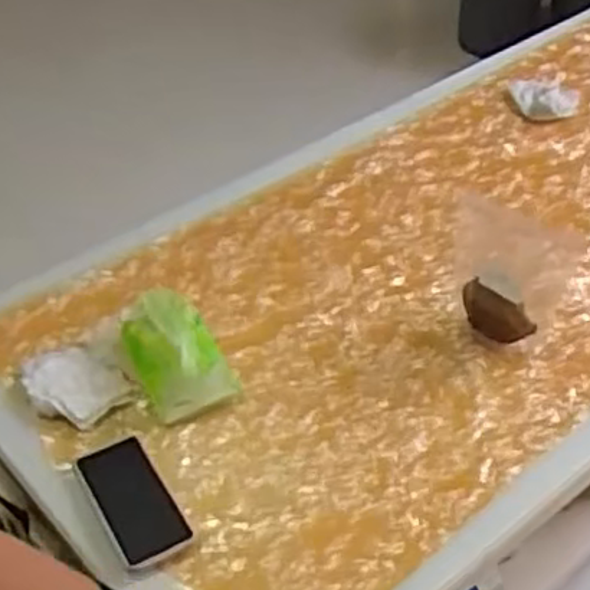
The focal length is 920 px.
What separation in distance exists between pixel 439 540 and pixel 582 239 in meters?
0.56

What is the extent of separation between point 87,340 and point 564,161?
2.618 feet

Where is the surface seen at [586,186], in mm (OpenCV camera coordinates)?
(462, -174, 1437)

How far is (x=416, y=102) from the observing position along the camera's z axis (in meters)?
1.61

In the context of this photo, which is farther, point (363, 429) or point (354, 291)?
point (354, 291)

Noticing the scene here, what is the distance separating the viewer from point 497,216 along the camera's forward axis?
1379 mm

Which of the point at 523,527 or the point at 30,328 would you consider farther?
the point at 30,328

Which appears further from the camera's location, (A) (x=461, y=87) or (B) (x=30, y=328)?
(A) (x=461, y=87)

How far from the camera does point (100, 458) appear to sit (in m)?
1.08

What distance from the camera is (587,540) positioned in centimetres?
138.6

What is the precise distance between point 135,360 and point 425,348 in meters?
0.37

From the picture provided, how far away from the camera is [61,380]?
1.14 m

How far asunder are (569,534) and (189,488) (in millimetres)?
639

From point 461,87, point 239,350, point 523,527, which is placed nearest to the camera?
point 523,527

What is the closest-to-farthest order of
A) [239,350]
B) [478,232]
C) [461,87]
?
[239,350]
[478,232]
[461,87]

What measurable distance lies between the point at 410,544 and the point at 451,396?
0.22 m

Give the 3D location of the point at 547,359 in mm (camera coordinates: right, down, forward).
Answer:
(333, 83, 1185)

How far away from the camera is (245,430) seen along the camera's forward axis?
1109 millimetres

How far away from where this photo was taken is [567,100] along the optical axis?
1.58 metres

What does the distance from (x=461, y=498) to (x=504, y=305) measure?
0.26m

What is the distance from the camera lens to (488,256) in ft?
4.33

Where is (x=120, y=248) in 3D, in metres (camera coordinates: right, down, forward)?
(-0.244, -0.064, 1.364)

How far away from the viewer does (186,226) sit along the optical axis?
4.379 feet
